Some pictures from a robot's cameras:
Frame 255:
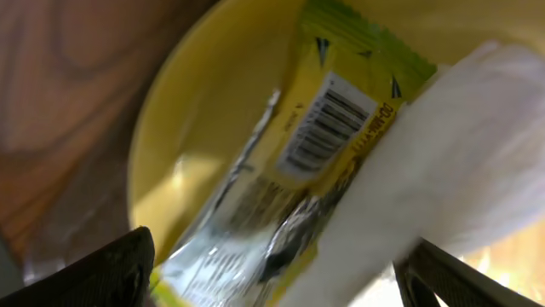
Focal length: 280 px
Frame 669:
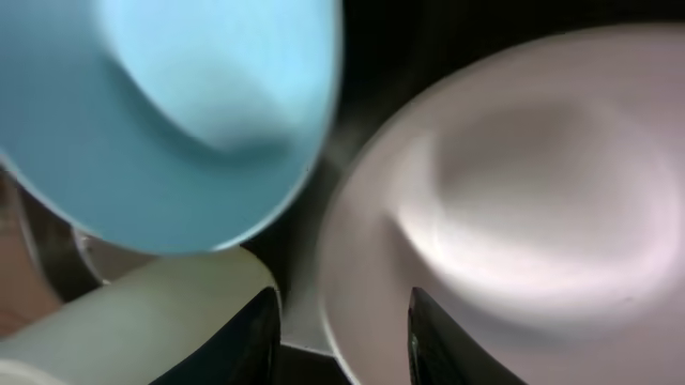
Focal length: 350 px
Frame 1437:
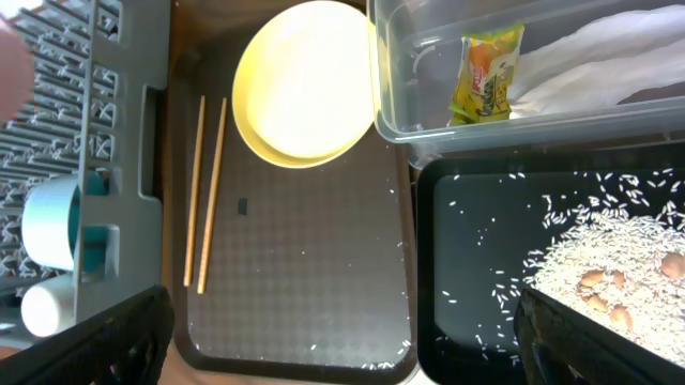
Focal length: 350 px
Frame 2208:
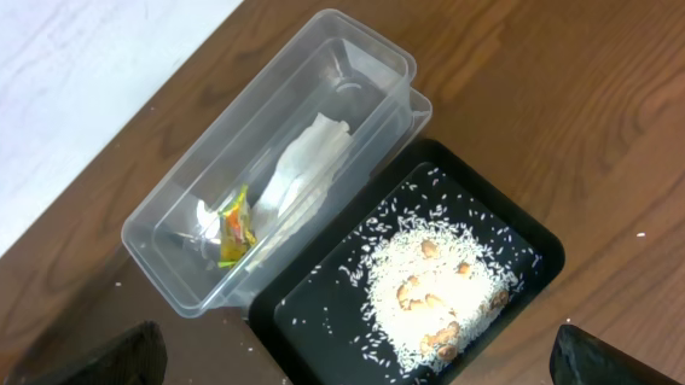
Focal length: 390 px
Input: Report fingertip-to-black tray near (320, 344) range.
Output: about 13.2 in
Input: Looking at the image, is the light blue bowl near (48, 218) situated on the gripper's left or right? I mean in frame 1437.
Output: left
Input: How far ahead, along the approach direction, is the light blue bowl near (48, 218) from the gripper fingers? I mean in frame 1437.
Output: about 9.3 in
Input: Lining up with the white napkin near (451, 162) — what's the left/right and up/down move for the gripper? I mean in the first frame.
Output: 2.1 in right, 1.4 in up
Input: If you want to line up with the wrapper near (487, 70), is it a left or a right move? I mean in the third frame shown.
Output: right
